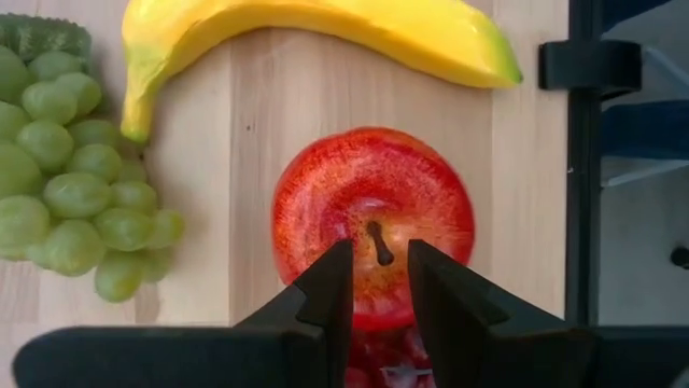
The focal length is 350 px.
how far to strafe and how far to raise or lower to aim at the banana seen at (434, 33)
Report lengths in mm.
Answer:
right by 29 mm, up by 71 mm
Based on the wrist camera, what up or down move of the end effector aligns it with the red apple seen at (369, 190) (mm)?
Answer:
up by 18 mm
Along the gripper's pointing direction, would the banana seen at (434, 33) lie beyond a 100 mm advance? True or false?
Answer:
false
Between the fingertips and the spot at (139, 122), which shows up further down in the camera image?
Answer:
the fingertips
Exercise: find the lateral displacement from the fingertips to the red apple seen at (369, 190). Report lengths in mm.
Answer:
left by 3 mm
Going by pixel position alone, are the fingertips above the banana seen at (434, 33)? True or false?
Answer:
false
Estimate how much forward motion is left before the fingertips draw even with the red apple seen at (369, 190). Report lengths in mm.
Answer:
approximately 14 mm
